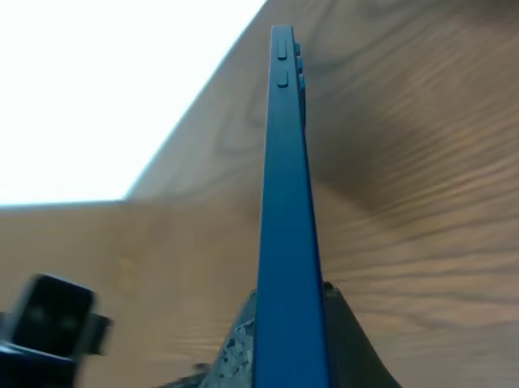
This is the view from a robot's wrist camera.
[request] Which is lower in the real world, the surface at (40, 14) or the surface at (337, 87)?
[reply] the surface at (337, 87)
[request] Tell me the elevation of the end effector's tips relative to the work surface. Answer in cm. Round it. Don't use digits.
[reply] twenty centimetres
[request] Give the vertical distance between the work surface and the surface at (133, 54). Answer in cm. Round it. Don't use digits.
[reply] eleven centimetres
